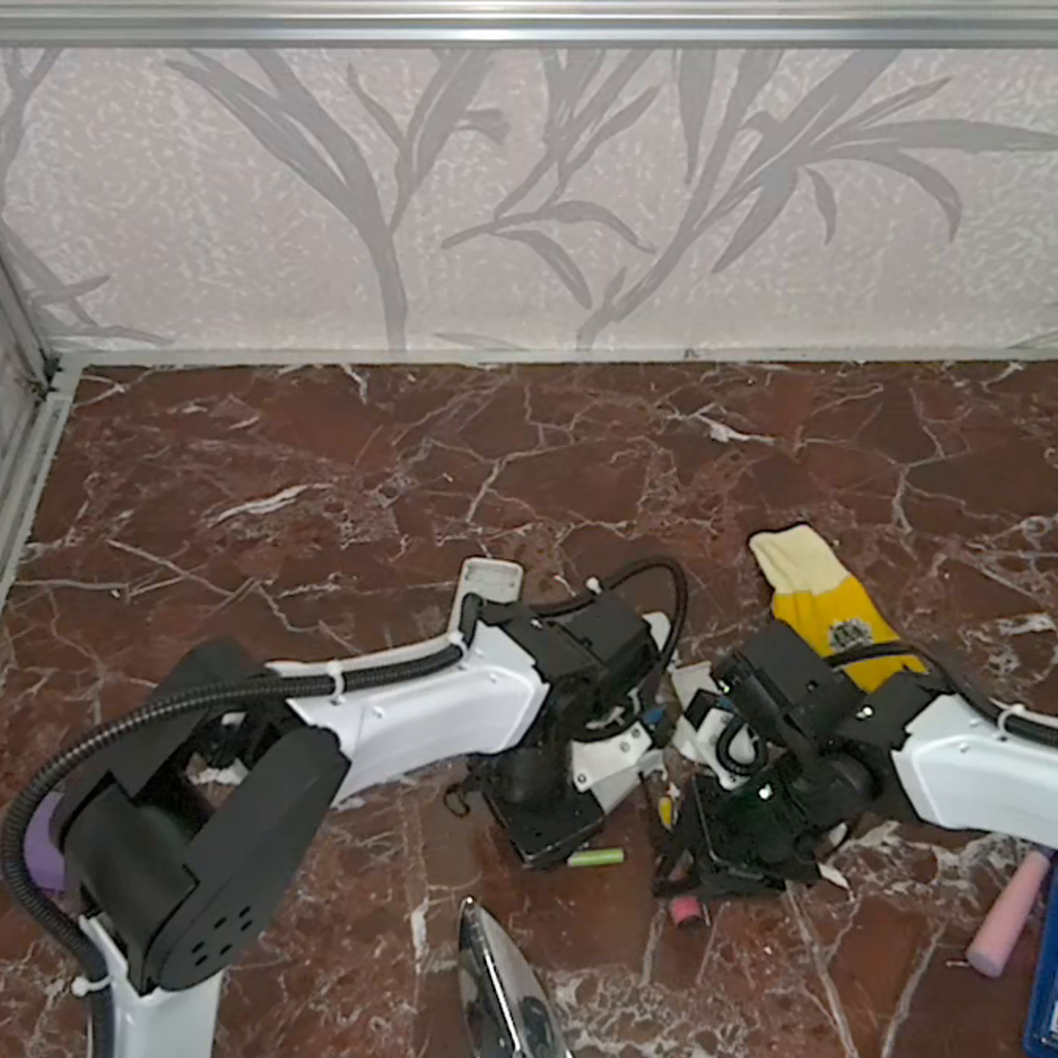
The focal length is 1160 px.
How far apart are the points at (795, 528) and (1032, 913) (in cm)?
37.5
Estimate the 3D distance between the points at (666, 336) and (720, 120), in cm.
26.9
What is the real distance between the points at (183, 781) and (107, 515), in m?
0.655
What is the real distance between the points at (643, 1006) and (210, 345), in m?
0.817
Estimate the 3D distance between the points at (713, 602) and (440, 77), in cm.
53.5
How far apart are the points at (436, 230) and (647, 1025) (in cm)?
74.7
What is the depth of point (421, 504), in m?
1.130
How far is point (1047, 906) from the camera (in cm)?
87.5
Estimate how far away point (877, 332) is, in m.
1.281
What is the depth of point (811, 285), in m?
1.231
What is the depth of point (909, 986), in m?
0.843
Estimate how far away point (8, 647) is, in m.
1.025
